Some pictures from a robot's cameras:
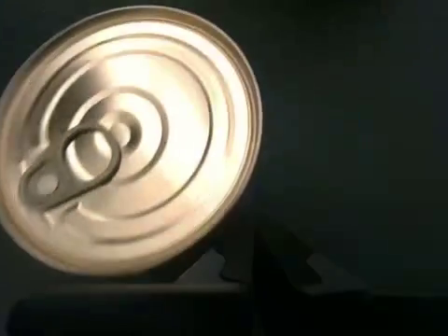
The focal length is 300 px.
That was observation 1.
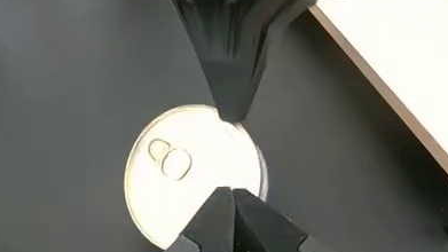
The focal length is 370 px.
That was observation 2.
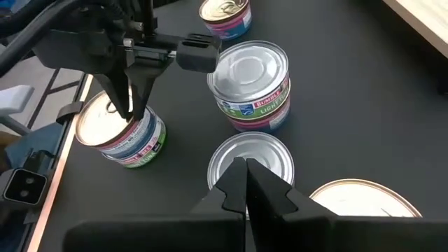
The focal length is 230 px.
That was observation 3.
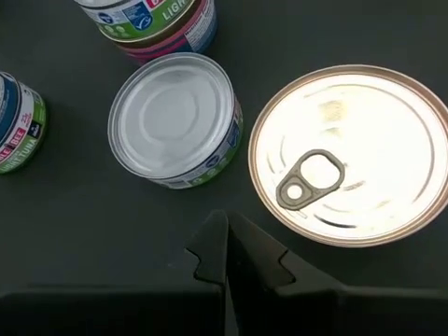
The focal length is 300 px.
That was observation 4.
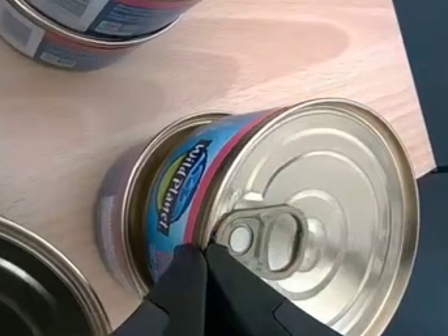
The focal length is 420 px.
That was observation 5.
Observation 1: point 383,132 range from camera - 126 mm
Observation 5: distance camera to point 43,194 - 168 mm
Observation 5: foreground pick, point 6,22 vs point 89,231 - Point 6,22
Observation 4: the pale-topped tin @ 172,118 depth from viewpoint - 182 mm
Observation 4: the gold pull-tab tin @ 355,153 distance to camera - 140 mm
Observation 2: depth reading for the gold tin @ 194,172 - 216 mm
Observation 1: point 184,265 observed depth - 120 mm
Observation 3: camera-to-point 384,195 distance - 168 mm
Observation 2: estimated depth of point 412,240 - 256 mm
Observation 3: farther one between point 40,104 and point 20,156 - Point 40,104
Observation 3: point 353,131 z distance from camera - 245 mm
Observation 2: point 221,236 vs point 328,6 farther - Point 328,6
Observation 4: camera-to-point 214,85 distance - 179 mm
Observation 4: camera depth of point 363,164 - 138 mm
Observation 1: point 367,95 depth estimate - 131 mm
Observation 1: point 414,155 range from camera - 121 mm
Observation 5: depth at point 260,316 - 68 mm
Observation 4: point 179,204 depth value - 202 mm
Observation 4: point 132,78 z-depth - 198 mm
